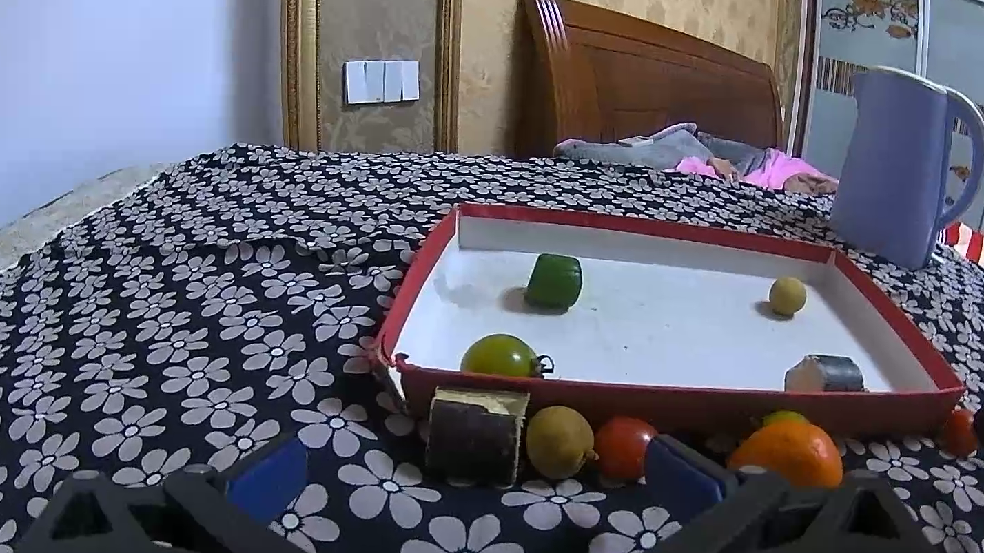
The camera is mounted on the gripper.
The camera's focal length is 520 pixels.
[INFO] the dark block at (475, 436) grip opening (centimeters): 3
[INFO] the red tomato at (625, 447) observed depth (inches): 7
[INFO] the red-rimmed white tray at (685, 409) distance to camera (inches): 8
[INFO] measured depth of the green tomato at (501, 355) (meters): 0.21
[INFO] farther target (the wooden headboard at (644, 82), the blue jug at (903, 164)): wooden headboard
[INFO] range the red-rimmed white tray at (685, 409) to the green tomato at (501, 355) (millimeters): 81
